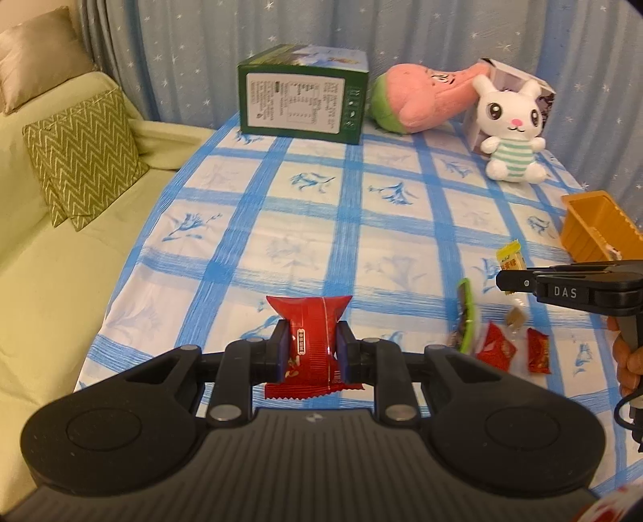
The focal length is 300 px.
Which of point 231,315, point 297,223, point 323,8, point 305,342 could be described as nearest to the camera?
point 305,342

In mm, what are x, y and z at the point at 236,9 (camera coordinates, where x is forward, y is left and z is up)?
(650, 229, 731)

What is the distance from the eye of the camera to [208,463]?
43mm

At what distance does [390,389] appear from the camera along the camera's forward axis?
0.228 ft

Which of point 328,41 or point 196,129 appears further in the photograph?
point 196,129

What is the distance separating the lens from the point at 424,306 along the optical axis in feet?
0.89

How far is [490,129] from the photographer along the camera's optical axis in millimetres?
404

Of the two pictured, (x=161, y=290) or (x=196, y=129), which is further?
(x=196, y=129)

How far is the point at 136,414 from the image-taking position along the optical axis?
0.05m

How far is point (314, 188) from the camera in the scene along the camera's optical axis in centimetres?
37.7

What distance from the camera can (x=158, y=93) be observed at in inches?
37.93

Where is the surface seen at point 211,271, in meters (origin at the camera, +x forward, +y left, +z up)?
(0.285, 0.100, -0.017)

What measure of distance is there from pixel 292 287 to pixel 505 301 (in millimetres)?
231

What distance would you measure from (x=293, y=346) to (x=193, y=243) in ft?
0.71

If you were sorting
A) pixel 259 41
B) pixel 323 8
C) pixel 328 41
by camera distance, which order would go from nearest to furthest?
pixel 323 8
pixel 328 41
pixel 259 41

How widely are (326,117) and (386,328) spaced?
1.116 ft

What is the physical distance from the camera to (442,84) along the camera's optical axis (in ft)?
1.47

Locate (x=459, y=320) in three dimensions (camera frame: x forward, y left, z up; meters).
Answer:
(0.234, -0.127, -0.058)

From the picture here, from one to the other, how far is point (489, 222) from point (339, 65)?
0.32 meters

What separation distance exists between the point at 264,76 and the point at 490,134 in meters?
0.38

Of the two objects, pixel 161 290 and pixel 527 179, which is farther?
pixel 527 179

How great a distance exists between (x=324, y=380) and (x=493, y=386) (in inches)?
3.28

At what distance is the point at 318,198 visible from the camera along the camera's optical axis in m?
0.37
